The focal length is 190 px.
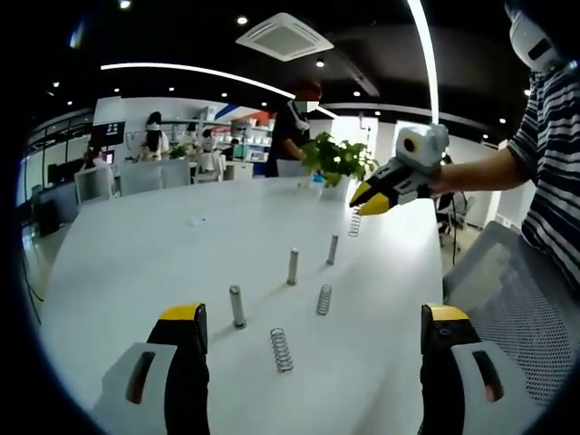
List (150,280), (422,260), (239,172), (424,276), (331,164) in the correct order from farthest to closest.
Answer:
(239,172), (331,164), (422,260), (424,276), (150,280)

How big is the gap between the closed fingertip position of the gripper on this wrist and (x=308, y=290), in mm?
166

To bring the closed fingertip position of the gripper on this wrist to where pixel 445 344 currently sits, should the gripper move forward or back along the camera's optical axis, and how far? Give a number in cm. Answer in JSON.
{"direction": "back", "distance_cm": 6.2}

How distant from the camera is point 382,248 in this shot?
45.0cm

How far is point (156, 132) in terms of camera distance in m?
1.452

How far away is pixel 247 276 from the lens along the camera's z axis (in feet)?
0.941

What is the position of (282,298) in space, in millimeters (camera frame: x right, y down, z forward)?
(-34, 105, 252)

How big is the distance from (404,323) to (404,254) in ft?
0.817

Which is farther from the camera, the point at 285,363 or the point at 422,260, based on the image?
the point at 422,260

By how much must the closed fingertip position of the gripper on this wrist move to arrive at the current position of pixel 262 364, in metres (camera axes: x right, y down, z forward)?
(-0.047, 0.082, 0.033)

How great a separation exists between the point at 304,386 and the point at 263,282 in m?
0.175

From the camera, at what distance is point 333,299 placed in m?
0.261

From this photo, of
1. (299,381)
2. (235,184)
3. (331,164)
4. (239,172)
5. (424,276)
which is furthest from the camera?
(239,172)

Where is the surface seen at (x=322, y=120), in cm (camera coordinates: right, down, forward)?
(44.5, -296.0, 491.2)

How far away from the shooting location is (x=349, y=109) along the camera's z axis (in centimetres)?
442.2

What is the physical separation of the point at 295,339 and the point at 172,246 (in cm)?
31.5

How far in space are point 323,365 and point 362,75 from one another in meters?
3.998

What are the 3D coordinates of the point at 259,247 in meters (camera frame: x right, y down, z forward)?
(-0.097, 0.050, 0.384)

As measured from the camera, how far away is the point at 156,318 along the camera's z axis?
0.526 feet

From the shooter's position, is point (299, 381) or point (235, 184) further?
point (235, 184)

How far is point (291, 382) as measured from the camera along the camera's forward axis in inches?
5.24

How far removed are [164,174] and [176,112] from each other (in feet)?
13.221

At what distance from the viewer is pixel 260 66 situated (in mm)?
2899

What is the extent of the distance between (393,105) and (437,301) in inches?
177.72

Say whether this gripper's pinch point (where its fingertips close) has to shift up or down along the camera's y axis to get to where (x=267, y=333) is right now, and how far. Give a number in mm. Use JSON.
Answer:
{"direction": "down", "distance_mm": 67}

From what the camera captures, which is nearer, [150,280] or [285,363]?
[285,363]

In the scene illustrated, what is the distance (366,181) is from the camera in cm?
29.5
